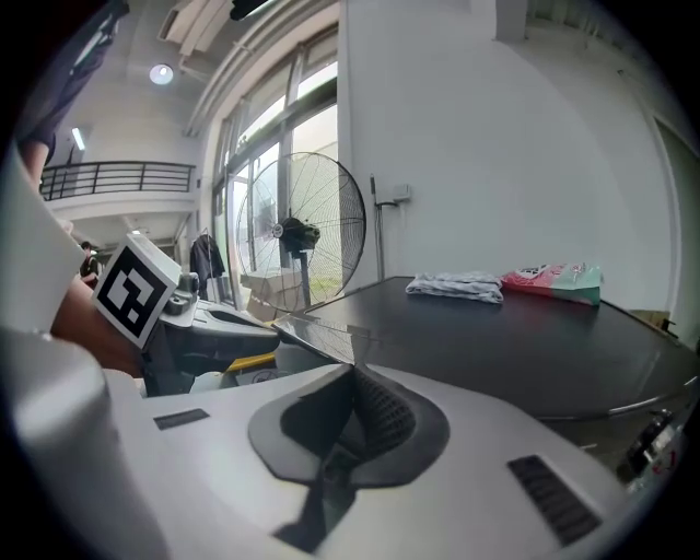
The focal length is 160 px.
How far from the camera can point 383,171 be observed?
2.621 ft

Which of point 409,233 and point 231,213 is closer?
point 409,233

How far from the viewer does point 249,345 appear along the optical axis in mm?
153

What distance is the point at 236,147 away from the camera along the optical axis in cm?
210.5

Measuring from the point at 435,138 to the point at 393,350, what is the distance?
101.1 cm

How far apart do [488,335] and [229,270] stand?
3.643 m

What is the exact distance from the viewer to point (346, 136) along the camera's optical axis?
0.849 meters

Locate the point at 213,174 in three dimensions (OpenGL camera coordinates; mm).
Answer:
(-3169, 2454, -2702)

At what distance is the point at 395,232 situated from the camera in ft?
2.731

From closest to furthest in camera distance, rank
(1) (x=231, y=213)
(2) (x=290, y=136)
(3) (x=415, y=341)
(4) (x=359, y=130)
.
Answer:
(3) (x=415, y=341) < (4) (x=359, y=130) < (2) (x=290, y=136) < (1) (x=231, y=213)

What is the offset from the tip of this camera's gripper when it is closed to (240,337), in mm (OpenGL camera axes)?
(-107, -4, -37)

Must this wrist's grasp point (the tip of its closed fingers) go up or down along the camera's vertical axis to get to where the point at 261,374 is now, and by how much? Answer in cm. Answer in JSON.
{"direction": "down", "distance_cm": 32.8}

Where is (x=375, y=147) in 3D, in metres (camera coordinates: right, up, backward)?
(0.134, 0.773, -0.788)

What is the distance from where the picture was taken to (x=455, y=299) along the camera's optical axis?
0.278 metres

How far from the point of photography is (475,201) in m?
0.618

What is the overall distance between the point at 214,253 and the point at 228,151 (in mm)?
2122

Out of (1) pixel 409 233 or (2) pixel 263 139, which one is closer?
(1) pixel 409 233

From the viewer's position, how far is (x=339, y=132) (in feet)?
2.829

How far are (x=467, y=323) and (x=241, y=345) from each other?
0.869 ft

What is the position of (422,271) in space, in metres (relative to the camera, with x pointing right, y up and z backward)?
(0.355, 0.049, -0.795)

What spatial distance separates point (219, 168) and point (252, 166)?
65.05 inches

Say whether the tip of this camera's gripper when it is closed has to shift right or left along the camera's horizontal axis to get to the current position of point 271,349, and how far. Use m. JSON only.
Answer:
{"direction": "left", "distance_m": 0.087}

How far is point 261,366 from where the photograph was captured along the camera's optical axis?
22.81 inches

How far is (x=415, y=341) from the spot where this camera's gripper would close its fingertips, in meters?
0.088

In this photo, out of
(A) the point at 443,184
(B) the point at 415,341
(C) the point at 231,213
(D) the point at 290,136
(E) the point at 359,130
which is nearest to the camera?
(B) the point at 415,341

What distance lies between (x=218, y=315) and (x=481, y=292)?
15.99 inches
